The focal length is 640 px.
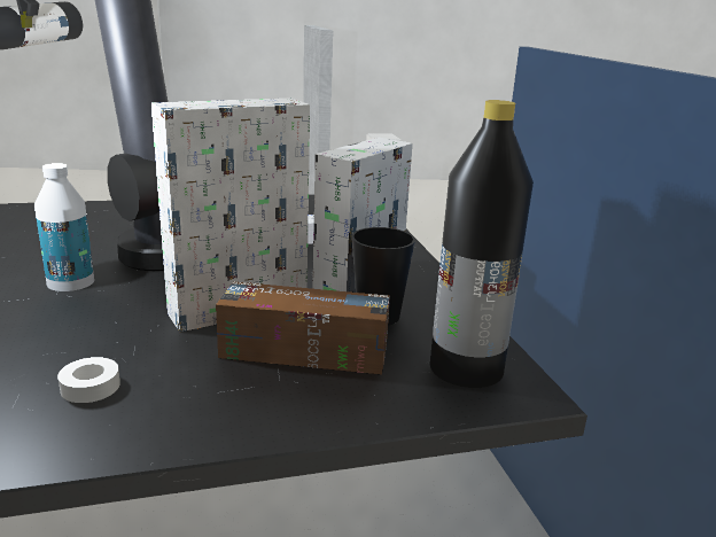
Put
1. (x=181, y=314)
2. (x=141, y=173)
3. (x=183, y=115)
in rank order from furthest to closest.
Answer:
1. (x=141, y=173)
2. (x=181, y=314)
3. (x=183, y=115)

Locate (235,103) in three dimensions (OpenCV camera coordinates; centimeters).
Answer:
(-14.7, -19.8, 77.4)

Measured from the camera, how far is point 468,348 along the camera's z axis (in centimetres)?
71.1

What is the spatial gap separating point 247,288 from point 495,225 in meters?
0.31

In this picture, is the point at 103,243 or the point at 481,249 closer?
the point at 481,249

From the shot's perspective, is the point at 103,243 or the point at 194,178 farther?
the point at 103,243

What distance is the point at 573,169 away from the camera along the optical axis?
48.89 inches

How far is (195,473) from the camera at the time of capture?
1.945 ft

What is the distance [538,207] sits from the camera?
137.2 cm

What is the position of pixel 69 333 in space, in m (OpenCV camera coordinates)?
(-0.359, 0.081, 0.803)

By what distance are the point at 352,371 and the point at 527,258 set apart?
0.80 meters

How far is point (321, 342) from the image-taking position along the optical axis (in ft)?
2.42

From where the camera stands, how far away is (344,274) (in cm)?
87.9

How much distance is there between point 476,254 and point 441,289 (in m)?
0.07

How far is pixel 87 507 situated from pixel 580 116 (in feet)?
4.33

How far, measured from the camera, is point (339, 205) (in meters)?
0.85

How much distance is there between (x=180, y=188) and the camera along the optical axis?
2.464 ft
